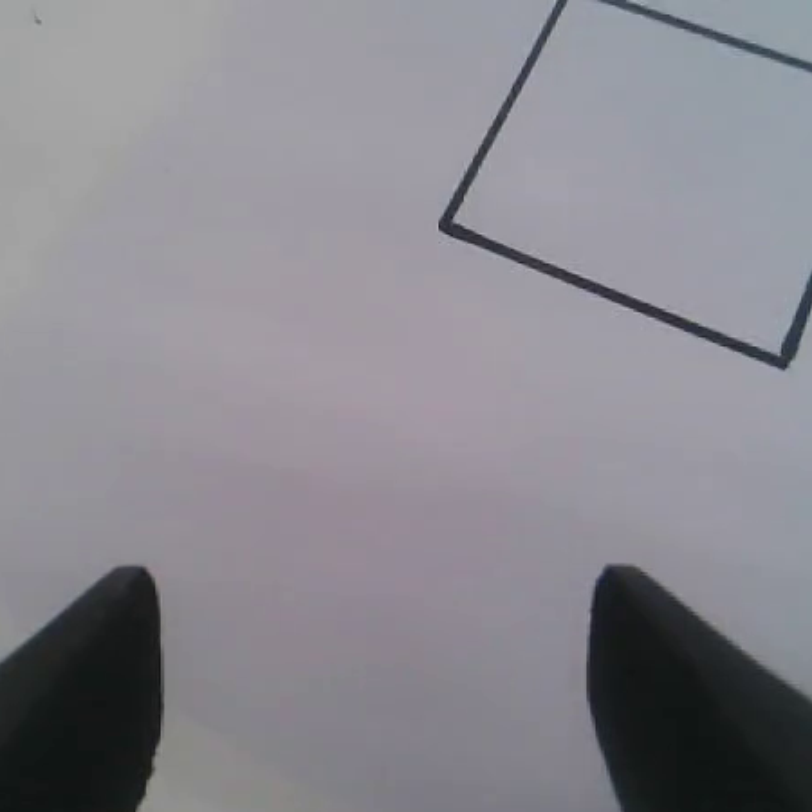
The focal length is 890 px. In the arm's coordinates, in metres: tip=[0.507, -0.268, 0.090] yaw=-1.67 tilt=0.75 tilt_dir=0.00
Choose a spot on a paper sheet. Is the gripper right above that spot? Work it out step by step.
Paper sheet: at (332, 361)
Spot straight below the gripper: (402, 680)
Gap right in the image ≈ -0.018 m
Gap up in the image ≈ 0.079 m
Image right, in the arm's axes = (cos(yaw), sin(yaw)) = (cos(-1.67), sin(-1.67)) = (-0.099, -0.995)
Image up, in the arm's axes = (-sin(yaw), cos(yaw)) = (0.995, -0.099)
Move = gap right · image right + gap up · image up = -0.018 · (-0.099, -0.995) + 0.079 · (0.995, -0.099) = (0.080, 0.010) m
Target = tip + move = (0.507, -0.268) + (0.080, 0.010) = (0.587, -0.258) m
Distance to move = √(0.080² + 0.010²) = 0.081 m
Lined up (within 0.02 m)? 0.081 ≥ 0.02, so no
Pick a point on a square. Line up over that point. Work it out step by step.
Square: at (673, 181)
Spot straight below the gripper: (402, 680)
Gap right in the image ≈ 0.076 m
Gap up in the image ≈ 0.132 m
Image right, in the arm's axes = (cos(yaw), sin(yaw)) = (cos(-1.67), sin(-1.67)) = (-0.099, -0.995)
Image up, in the arm's axes = (-sin(yaw), cos(yaw)) = (0.995, -0.099)
Move = gap right · image right + gap up · image up = 0.076 · (-0.099, -0.995) + 0.132 · (0.995, -0.099) = (0.124, -0.089) m
Target = tip + move = (0.507, -0.268) + (0.124, -0.089) = (0.631, -0.357) m
Distance to move = √(0.124² + (-0.089)²) = 0.153 m
Lined up to begin with (within 0.02 m)? 0.153 ≥ 0.02, so no
